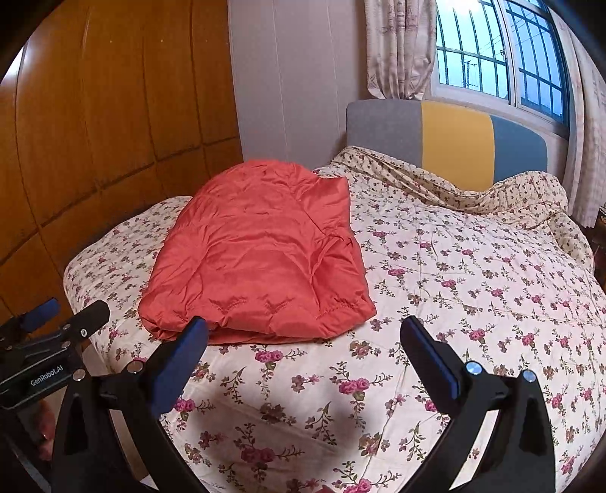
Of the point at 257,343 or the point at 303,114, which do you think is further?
the point at 303,114

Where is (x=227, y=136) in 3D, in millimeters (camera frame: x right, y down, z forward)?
(-576, -894, 1556)

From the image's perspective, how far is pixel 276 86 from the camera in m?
1.28

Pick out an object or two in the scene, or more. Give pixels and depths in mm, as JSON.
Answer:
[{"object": "flowered quilt", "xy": [474, 288], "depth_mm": 325}]

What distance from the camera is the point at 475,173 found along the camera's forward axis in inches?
32.10

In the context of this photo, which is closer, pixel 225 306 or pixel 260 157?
pixel 225 306

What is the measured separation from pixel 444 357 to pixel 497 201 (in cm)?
114.4

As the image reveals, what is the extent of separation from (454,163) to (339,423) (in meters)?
1.10

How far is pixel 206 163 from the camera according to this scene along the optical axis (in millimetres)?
1437

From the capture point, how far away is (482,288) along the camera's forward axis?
0.32m

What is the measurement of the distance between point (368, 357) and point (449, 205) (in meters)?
0.94

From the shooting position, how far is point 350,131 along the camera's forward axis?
1029 millimetres

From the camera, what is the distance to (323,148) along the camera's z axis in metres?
1.44

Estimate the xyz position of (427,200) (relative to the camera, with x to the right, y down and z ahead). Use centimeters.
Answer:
(56.6, -24.4, 93.8)

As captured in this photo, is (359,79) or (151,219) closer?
(151,219)

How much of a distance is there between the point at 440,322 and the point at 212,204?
1.237 ft

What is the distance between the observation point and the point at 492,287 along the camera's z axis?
315 millimetres

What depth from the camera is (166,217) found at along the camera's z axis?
2.211ft
